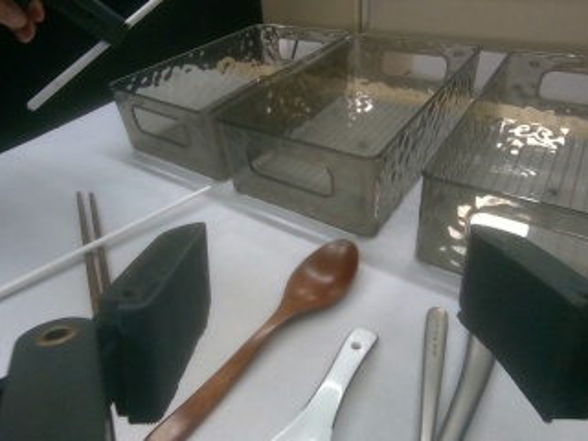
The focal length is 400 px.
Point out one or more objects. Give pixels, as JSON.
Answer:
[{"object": "clear bins", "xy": [351, 118]}]

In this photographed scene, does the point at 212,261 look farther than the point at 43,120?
No

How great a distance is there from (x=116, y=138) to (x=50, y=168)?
3.25 inches

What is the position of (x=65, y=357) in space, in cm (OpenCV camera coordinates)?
(-3.4, 2.0, 5.9)

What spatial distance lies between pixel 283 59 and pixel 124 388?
58.3 centimetres

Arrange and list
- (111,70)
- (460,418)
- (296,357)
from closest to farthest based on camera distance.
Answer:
(460,418) < (296,357) < (111,70)

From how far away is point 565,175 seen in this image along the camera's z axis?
1.180 feet

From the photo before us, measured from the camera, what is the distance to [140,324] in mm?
67

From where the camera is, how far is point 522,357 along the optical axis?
0.077 metres

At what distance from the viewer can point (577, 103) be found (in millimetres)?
399

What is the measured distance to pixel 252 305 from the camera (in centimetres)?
28.3

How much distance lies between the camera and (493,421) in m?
0.207

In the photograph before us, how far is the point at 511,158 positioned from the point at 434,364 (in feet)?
0.817

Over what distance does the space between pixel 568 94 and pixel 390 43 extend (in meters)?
0.200

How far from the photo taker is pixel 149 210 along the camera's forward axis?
38.2 cm

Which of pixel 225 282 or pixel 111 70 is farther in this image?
pixel 111 70

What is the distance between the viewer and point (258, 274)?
305mm

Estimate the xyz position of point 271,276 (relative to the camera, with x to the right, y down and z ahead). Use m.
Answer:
(-0.017, 0.042, 0.302)
